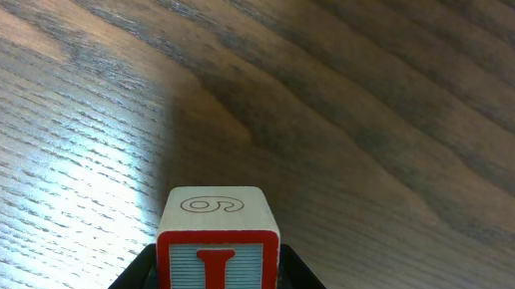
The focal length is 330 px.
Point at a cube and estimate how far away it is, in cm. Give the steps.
Location: (218, 235)
Opposite edges: (157, 256), (277, 256)
Apparent span = 277 - 157 = 120 px
Physical span ~ 3.1 cm
Depth = focal length * physical span / apparent span = 330 * 3.1 / 120 = 8.5 cm
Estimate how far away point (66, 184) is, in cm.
10.5
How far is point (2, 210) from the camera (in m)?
0.11
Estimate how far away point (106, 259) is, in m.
0.11
